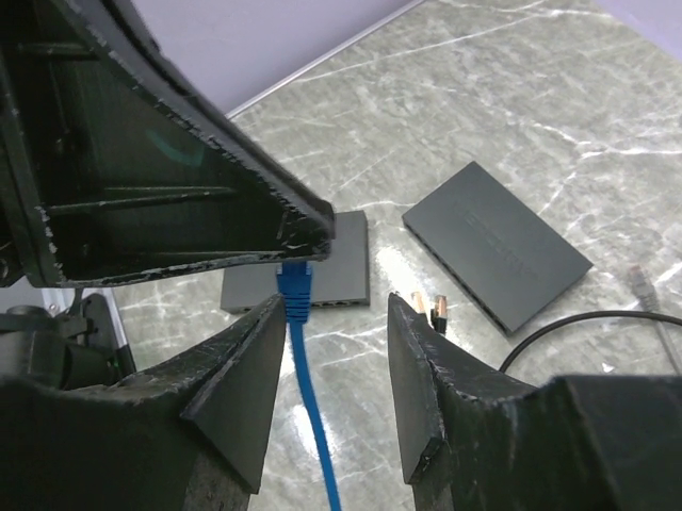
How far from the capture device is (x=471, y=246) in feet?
1.350

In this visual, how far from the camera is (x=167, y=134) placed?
0.388ft

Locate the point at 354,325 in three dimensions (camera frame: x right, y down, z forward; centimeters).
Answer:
(0.6, 7.4, 43.4)

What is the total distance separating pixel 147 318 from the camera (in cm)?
49.1

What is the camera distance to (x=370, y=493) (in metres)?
0.372

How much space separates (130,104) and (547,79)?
1.675 ft

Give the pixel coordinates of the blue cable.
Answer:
(315, 415)

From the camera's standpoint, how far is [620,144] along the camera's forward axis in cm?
44.5

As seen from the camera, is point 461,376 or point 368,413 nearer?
point 461,376

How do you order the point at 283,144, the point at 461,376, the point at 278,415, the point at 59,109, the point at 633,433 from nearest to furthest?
1. the point at 633,433
2. the point at 461,376
3. the point at 59,109
4. the point at 278,415
5. the point at 283,144

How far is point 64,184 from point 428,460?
0.115 metres

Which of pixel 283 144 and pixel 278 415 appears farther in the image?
pixel 283 144

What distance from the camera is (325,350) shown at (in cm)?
43.0

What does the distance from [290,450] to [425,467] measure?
1.218 feet

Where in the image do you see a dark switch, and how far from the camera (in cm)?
(346,261), 43.6 cm

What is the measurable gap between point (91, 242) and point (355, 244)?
1.074 feet

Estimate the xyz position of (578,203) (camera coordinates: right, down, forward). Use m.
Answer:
(0.237, -0.051, 0.431)

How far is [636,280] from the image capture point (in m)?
0.382

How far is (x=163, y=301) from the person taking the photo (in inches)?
19.48

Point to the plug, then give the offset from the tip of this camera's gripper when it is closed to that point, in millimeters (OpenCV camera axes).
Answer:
(296,285), offset (-14, -6, 6)
